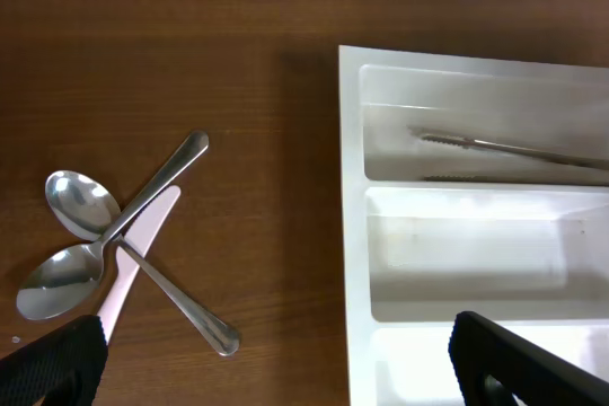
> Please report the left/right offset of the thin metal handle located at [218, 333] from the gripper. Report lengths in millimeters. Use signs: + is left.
48
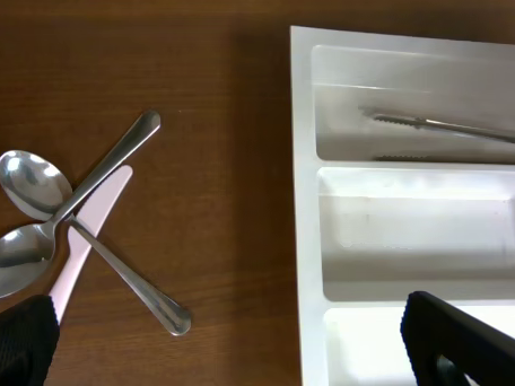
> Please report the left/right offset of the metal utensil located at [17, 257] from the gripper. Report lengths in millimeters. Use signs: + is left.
159
